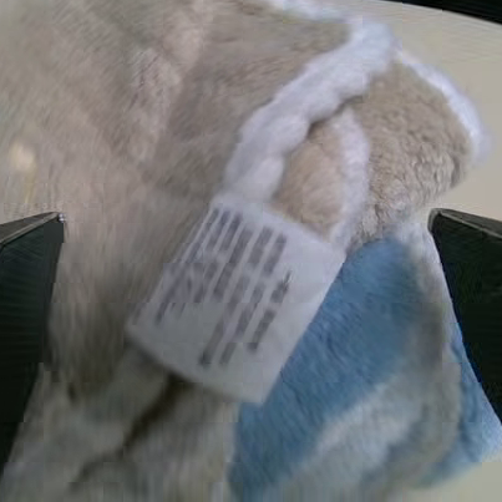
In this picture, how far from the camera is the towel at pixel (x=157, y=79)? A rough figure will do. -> About 13 cm
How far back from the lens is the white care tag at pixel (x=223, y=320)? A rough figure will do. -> About 7 cm
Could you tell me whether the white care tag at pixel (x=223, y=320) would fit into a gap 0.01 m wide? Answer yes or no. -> No
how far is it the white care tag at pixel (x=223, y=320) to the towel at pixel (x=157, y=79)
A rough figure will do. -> About 7 cm
